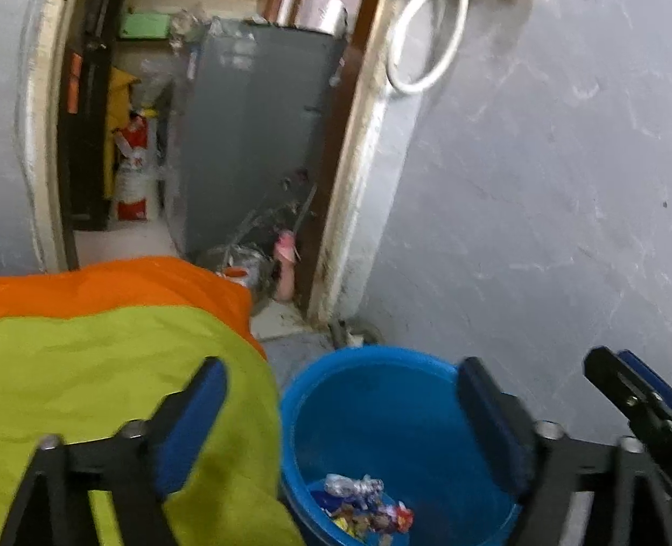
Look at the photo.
Q: Any blue bucket in view? True or false?
A: True.
Q: If I'm looking through this camera, how far away is the spot at pixel (x=313, y=393)?
A: 12.5 inches.
